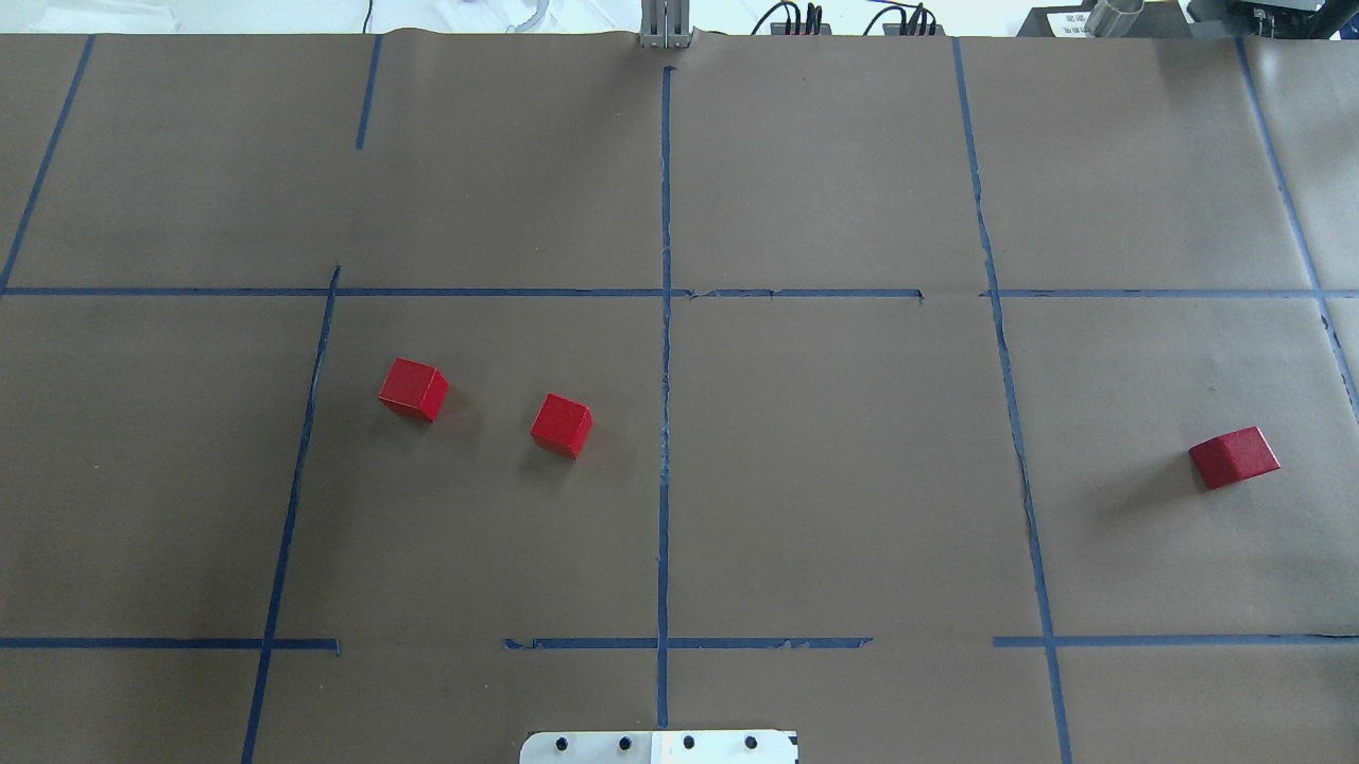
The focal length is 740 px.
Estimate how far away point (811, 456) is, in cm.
82.7
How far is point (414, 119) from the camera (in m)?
0.98
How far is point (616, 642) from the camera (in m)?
0.76
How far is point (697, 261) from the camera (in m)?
0.91
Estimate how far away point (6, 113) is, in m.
0.98
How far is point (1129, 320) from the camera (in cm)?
89.2
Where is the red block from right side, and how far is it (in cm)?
(1230, 459), 78.3 cm
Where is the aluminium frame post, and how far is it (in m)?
(665, 23), 0.989 m
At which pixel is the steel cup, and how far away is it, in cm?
(1107, 18), 107.4 cm
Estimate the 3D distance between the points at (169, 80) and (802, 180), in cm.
86.7
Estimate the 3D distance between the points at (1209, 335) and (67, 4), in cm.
170.6
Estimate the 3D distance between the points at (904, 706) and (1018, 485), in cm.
27.0
